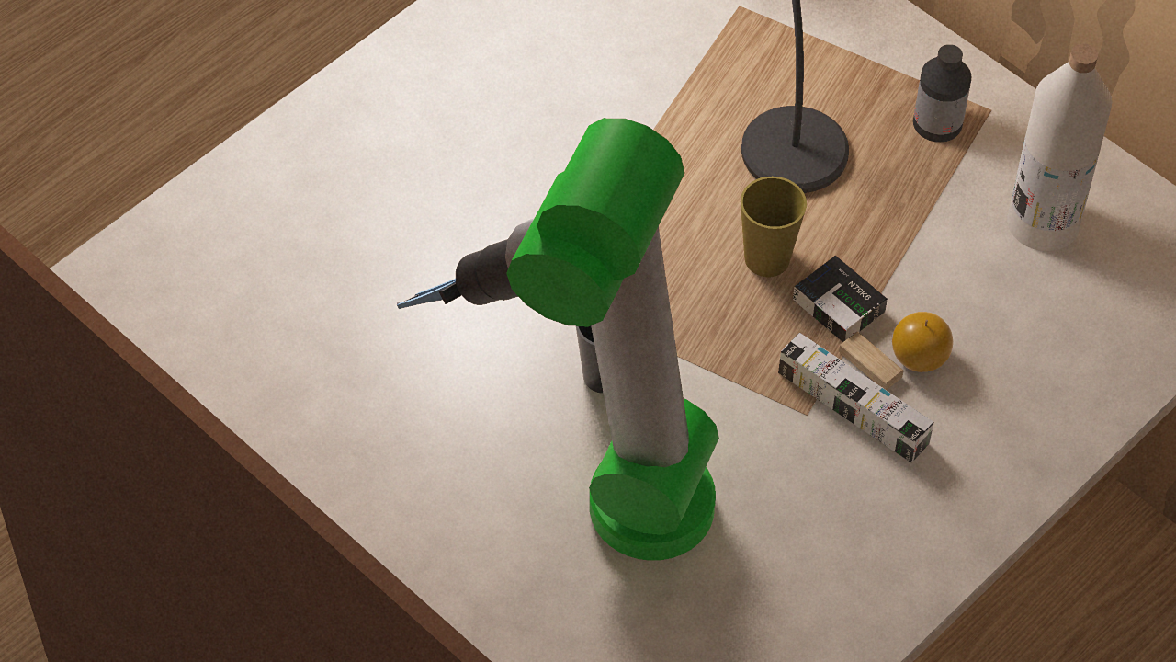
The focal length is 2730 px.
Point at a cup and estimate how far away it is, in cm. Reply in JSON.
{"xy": [771, 223], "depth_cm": 327.7}
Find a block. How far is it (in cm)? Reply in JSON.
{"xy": [871, 360], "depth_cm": 318.5}
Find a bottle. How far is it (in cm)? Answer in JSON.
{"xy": [1060, 154], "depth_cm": 315.3}
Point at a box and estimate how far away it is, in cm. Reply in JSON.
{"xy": [840, 299], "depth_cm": 322.1}
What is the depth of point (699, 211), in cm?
333.0
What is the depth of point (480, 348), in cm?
321.0
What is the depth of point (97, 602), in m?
3.459
